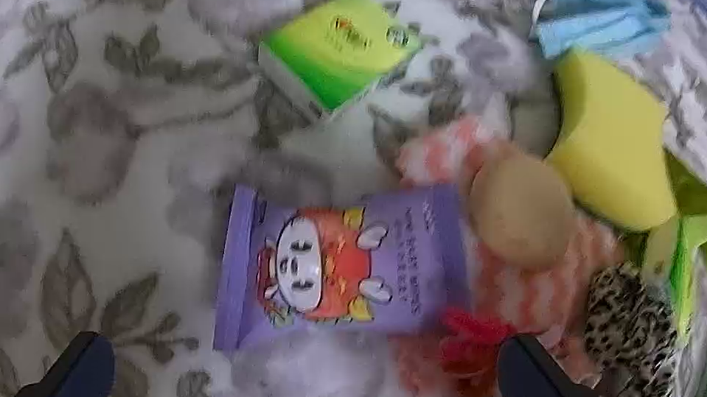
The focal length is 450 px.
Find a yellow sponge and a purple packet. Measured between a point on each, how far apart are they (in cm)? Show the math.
Yellow sponge: pixel (610, 154), depth: about 17.8 cm
Purple packet: pixel (380, 264), depth: about 16.6 cm
Difference in the image plane: about 12.5 cm
Depth difference = 17.8 - 16.6 = 1.2 cm
Distance = sqrt(difference in the image plane^2 + depth difference^2) = sqrt(12.5^2 + 1.2^2) = 12.6 cm
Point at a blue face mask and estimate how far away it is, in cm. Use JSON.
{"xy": [585, 11], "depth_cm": 21.3}
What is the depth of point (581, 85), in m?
0.200
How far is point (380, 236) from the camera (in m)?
0.167
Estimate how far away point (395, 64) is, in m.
0.197
